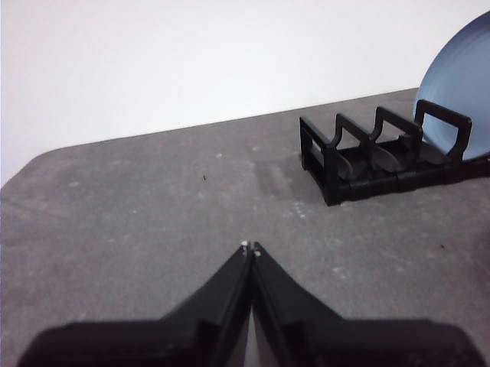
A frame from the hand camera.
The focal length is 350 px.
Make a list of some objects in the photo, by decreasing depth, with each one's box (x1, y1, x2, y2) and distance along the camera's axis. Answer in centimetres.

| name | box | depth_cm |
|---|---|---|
| light blue plate | [416, 11, 490, 160] | 48.0 |
| black dish rack | [299, 99, 490, 206] | 42.1 |

